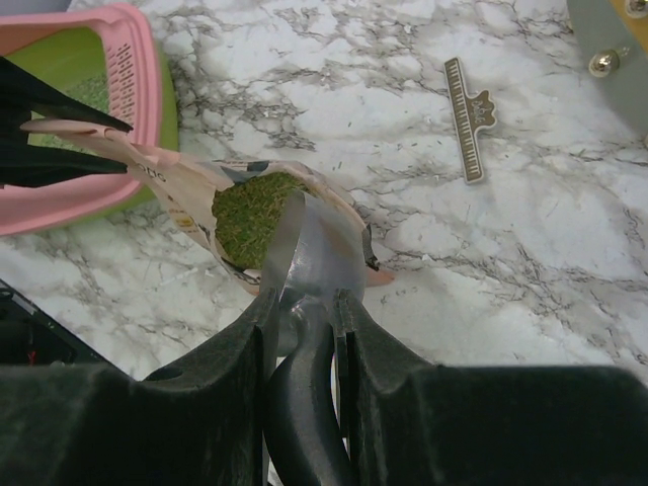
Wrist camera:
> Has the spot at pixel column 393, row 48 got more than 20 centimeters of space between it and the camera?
yes
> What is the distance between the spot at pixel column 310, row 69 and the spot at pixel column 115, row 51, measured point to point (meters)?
0.249 meters
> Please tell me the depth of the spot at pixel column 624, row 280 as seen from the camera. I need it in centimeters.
37.9 centimeters
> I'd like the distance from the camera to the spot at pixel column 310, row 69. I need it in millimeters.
518 millimeters
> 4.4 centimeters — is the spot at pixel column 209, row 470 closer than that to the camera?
no
